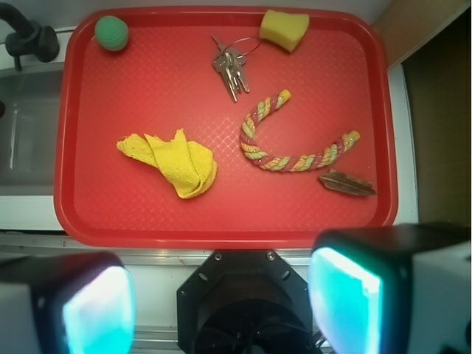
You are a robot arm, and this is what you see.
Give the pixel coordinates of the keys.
column 231, row 68
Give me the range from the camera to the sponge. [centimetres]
28.7 centimeters, roughly.
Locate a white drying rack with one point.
I don't see the white drying rack anywhere in the frame.
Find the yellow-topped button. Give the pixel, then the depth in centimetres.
I can't see the yellow-topped button here.
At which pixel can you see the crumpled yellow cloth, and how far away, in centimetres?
column 175, row 164, 25.0 centimeters
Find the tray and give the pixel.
column 295, row 214
